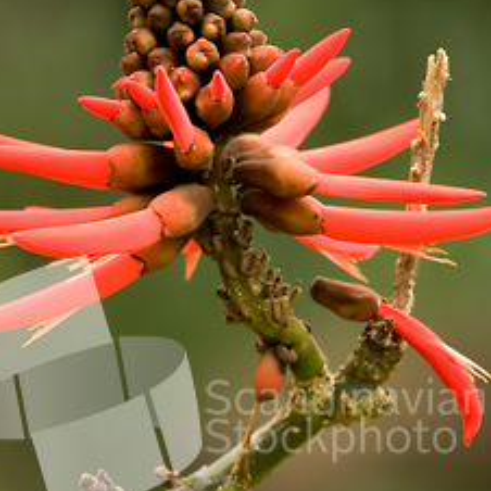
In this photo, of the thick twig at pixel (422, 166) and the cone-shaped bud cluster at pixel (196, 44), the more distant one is the thick twig.
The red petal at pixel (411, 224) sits 33 centimeters from the camera.
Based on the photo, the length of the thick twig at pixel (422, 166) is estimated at 7 centimeters.
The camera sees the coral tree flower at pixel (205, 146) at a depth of 33 centimeters.
